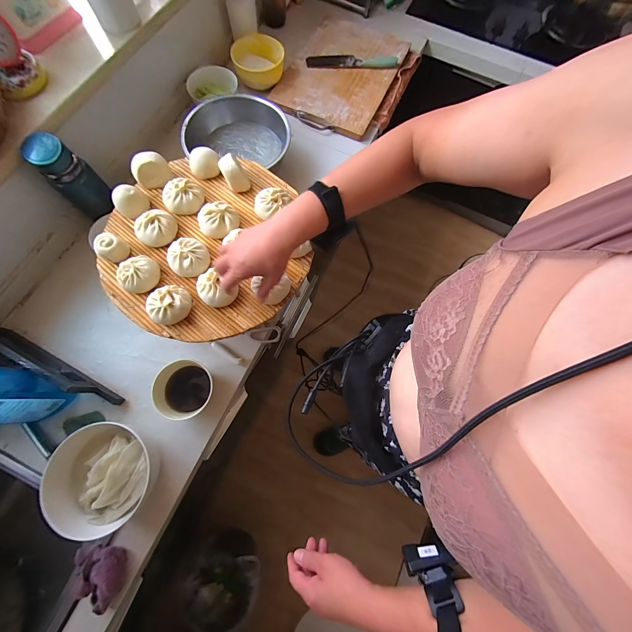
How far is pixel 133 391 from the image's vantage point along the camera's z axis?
0.586 m

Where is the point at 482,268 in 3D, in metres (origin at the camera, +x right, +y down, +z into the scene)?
(0.139, -0.040, 0.230)

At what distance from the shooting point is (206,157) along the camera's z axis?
550 mm

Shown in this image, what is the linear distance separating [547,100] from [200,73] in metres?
0.863

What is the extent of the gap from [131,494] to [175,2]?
42.50 inches

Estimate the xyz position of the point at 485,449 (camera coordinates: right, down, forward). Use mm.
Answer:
(120, 95, 195)

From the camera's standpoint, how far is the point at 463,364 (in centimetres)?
22.1

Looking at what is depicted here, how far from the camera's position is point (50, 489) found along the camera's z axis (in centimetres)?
45.5

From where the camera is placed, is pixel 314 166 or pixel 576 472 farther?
pixel 314 166

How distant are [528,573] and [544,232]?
8.29 inches

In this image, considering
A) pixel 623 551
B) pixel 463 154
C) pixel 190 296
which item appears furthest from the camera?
pixel 190 296

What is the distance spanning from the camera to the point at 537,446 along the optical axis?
0.167 m

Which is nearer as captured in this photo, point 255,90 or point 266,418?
point 255,90

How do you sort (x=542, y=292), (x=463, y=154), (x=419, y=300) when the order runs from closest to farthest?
(x=542, y=292)
(x=463, y=154)
(x=419, y=300)

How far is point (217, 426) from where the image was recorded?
1.969 ft

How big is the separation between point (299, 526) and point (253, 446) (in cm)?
38.2

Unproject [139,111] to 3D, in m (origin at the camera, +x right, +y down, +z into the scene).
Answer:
(-0.493, -0.570, 0.770)

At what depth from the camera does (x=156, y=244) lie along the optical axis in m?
0.521

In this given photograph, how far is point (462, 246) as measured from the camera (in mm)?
1483

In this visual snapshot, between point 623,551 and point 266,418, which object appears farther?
point 266,418

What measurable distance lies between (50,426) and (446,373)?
2.409 feet

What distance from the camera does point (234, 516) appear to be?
112.4cm

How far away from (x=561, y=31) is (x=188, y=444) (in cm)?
164.1
